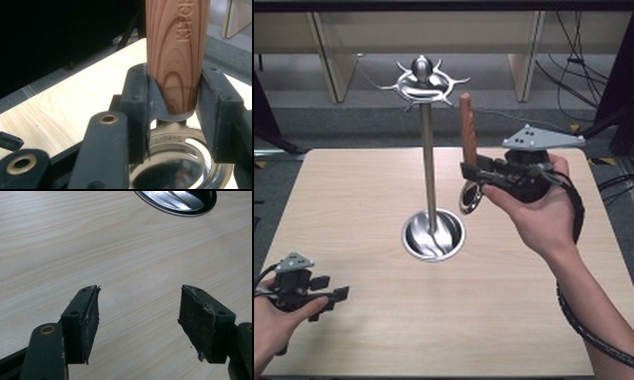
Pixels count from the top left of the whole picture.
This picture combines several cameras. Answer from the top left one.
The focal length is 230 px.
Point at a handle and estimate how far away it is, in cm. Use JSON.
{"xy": [179, 19], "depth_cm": 8.2}
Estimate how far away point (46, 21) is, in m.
1.087
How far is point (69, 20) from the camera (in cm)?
118.2
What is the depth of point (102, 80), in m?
0.565
